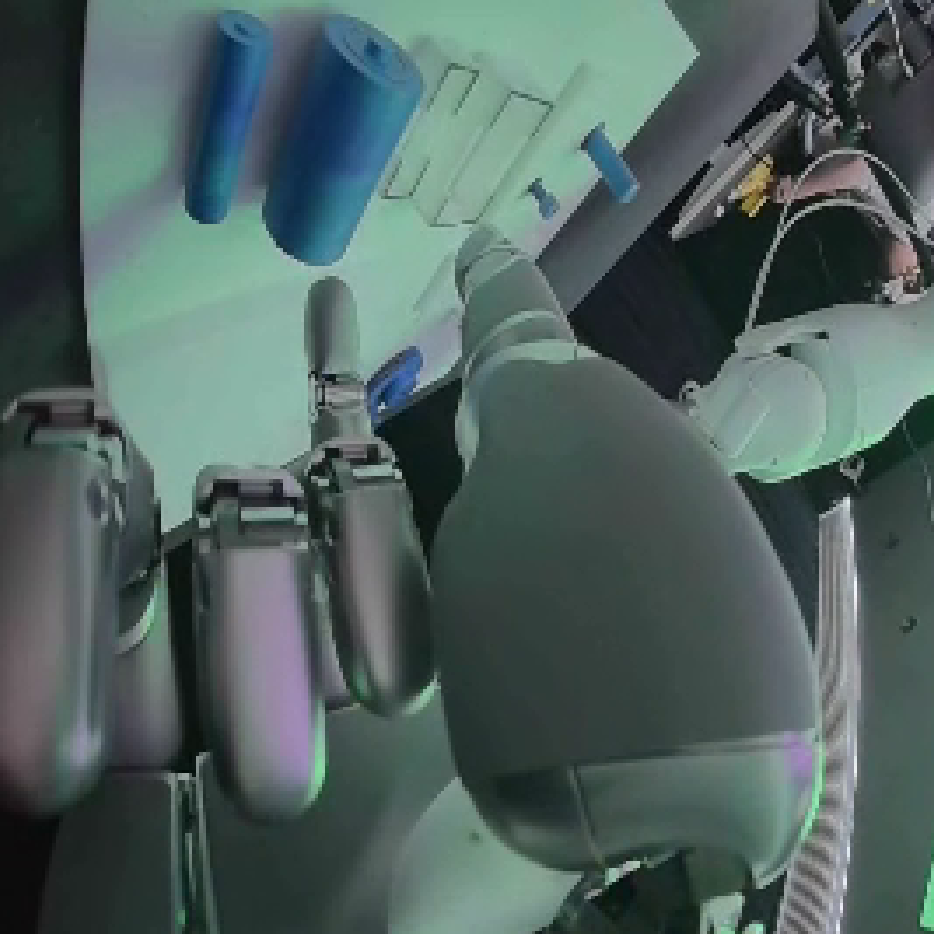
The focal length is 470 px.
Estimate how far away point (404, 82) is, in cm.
11.5
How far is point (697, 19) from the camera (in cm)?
25.3
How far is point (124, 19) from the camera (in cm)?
7.9
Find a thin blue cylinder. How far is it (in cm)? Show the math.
Location: (225, 113)
Opposite edges: (206, 223), (246, 17)
Size in the image = √((246 − 206)² + (223 − 17)²) = 210 px
Actual size ≈ 4.9 cm
Distance = focal length × actual size / size in the image = 470 × 4.9 / 210 = 11.0 cm
